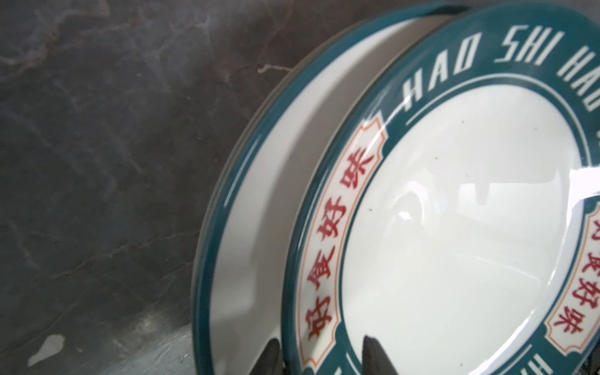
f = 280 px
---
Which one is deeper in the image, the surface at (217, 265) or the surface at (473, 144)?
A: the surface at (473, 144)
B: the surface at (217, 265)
A

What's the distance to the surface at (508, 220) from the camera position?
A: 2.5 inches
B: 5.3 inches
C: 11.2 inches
B

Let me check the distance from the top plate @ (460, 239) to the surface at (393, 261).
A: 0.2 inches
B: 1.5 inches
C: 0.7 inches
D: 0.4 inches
B

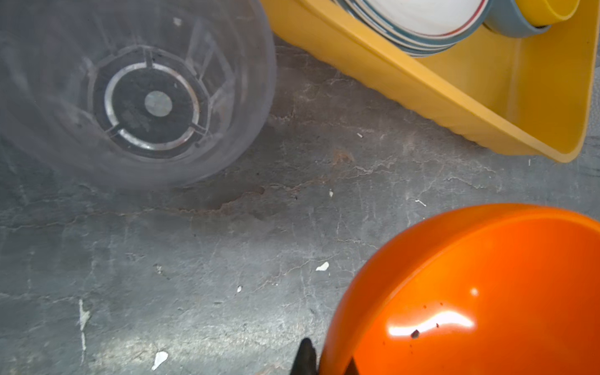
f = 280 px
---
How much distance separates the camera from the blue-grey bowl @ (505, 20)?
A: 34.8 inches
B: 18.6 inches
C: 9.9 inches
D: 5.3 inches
C

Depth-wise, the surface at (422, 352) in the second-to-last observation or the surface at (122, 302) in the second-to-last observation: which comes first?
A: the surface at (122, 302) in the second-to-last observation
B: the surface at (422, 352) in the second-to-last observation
A

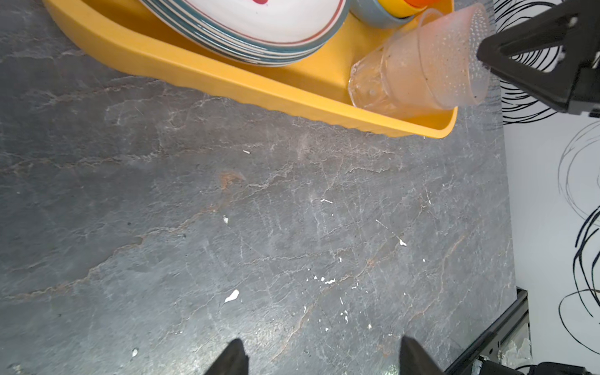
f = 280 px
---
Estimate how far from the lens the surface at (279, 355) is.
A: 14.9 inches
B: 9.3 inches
B

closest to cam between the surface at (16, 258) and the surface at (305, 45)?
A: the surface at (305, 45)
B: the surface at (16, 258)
B

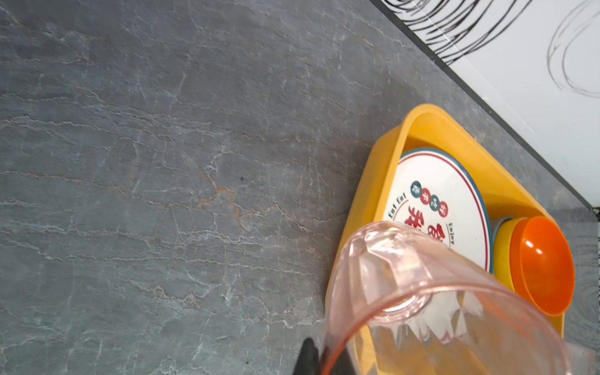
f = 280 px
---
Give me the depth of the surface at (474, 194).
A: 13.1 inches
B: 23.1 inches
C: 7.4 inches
A

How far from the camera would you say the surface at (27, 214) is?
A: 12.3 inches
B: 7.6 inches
B

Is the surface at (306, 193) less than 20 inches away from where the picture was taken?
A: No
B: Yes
B

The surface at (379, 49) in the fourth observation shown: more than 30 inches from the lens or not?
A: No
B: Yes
A

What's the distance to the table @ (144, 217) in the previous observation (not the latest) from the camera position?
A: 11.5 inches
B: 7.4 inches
B

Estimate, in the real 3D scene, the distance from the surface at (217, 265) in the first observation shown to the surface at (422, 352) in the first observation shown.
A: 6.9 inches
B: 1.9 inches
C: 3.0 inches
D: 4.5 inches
D

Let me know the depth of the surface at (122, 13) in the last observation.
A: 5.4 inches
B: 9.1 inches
B

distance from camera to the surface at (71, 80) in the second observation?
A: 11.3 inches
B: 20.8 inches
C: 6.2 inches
C

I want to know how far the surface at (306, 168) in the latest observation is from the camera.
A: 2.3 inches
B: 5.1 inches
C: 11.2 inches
C

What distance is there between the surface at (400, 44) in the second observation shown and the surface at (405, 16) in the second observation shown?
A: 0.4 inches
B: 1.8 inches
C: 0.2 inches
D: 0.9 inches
D

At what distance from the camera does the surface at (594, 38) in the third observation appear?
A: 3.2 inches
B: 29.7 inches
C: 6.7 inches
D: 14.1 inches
C

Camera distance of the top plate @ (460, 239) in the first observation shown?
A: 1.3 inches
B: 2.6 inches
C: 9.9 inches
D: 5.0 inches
D

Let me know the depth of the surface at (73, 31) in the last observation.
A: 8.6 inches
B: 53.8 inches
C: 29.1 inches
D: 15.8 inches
A

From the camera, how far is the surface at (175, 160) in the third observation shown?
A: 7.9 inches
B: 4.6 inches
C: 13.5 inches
A

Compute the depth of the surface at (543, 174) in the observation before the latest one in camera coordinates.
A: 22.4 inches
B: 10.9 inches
A

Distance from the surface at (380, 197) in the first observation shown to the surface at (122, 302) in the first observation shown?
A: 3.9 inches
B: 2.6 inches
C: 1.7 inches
A

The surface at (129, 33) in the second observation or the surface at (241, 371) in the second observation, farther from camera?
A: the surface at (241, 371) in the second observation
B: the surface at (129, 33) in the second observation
A

